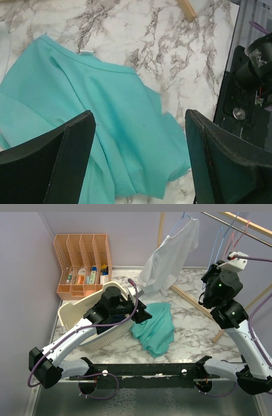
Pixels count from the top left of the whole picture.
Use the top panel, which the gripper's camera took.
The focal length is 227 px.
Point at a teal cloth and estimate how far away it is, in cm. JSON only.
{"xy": [79, 95], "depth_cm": 36.9}
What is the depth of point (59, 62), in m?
0.396
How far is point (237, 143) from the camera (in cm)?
8.8
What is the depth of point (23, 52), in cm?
41.4
